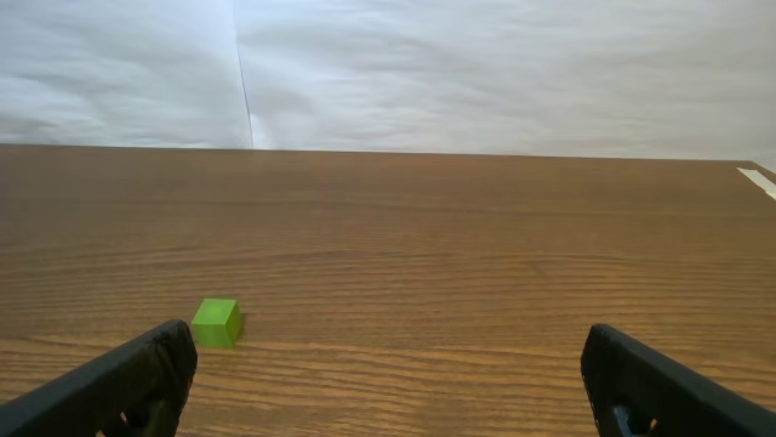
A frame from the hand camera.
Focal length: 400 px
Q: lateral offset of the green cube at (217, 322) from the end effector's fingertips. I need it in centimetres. left 13.2
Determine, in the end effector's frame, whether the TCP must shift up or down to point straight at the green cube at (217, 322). down
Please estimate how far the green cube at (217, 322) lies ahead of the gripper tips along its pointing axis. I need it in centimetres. 15.5
